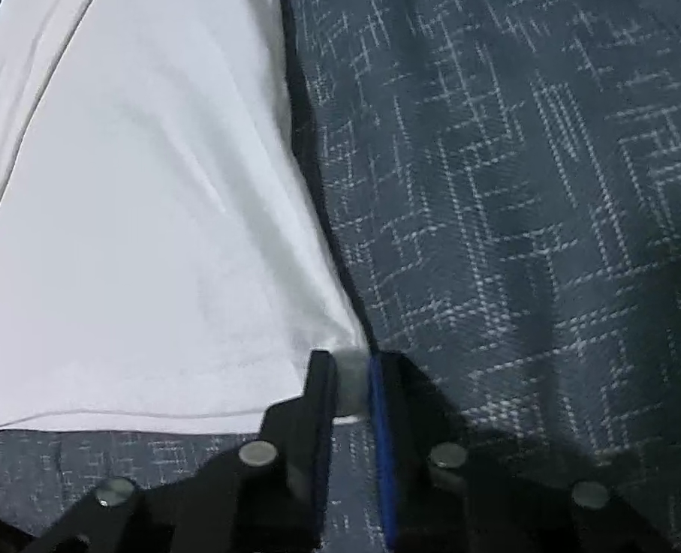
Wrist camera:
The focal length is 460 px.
camera depth of the surface at 616,168 (meters) = 0.096
distance from camera to the surface at 534,142 (meters) = 0.108
the surface at 181,195 vs the surface at 498,265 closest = surface at 498,265
the surface at 403,513 camera depth (meters) = 0.067
the surface at 163,501 camera depth (meters) = 0.068
the surface at 653,75 depth (meters) = 0.092
